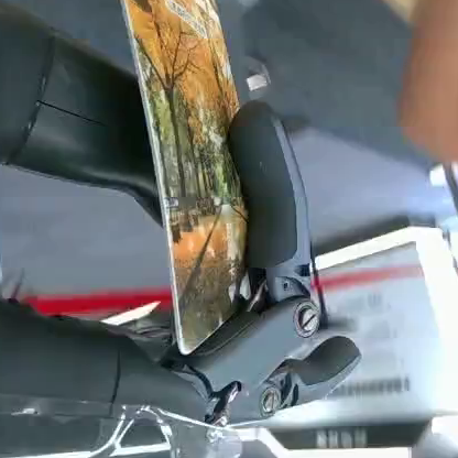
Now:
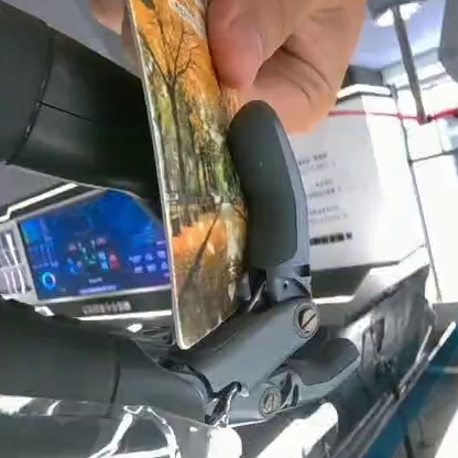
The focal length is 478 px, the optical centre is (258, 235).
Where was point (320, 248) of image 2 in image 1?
[376, 394]
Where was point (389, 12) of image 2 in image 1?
[441, 170]
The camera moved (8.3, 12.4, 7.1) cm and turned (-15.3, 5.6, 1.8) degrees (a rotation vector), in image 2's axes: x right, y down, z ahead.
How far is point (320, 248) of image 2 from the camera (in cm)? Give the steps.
Match in image 1: (376, 394)
Lens distortion: small
With the camera's turn undone = (376, 394) rotated by (15.3, -5.6, -1.8) degrees = (325, 256)
Disparity in y = 256 − 248 = 8 px, too small to triangulate
Estimated depth ≈ 579.1 cm
